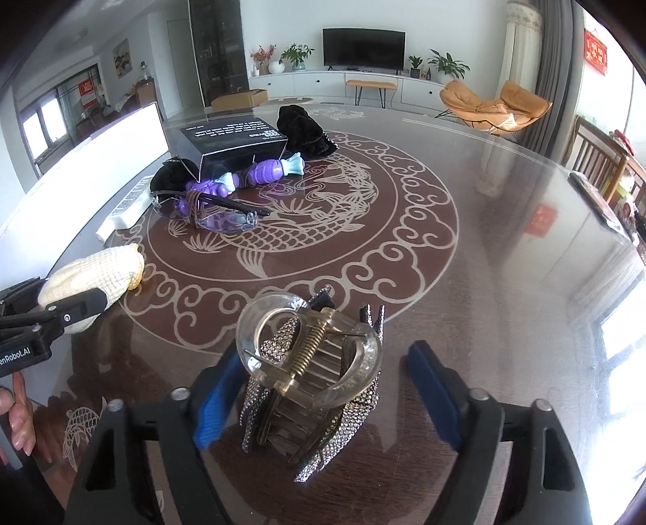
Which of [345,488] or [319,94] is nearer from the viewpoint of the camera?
[345,488]

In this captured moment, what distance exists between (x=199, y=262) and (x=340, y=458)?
0.149 metres

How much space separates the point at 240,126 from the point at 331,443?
0.263 metres

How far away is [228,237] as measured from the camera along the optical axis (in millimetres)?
173

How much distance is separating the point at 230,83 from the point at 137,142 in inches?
126.87

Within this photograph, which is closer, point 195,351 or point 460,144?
point 195,351

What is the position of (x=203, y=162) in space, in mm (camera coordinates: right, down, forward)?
(-99, -92, 166)

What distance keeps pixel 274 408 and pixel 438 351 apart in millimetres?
85

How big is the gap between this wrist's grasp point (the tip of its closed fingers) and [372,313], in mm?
29

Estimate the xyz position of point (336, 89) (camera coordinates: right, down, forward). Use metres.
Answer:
(0.102, -2.022, 2.110)

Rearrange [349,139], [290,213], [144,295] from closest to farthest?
1. [144,295]
2. [290,213]
3. [349,139]

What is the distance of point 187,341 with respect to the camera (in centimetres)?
12.3

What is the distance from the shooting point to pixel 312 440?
81 mm

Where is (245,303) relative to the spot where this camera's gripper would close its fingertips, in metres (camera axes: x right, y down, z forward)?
(-0.048, -0.021, 0.009)

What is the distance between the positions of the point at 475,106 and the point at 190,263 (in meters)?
2.209

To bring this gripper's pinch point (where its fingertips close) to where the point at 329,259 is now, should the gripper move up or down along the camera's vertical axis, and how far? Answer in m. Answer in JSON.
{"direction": "up", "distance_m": 0.048}

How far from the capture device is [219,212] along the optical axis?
0.593 ft

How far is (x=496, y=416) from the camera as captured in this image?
0.055 m

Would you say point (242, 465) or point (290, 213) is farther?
point (290, 213)

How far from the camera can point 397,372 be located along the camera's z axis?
11.2cm

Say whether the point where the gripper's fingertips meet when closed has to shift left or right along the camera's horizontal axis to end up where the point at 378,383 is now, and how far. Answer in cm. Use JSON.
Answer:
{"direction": "right", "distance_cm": 2.3}

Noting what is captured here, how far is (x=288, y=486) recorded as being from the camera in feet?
0.258

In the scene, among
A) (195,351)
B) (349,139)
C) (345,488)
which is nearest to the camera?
(345,488)

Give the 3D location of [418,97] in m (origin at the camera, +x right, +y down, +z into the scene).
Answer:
(0.933, -1.858, 1.941)

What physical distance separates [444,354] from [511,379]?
46 millimetres

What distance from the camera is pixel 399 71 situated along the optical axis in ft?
6.173

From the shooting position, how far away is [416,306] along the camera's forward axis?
134mm
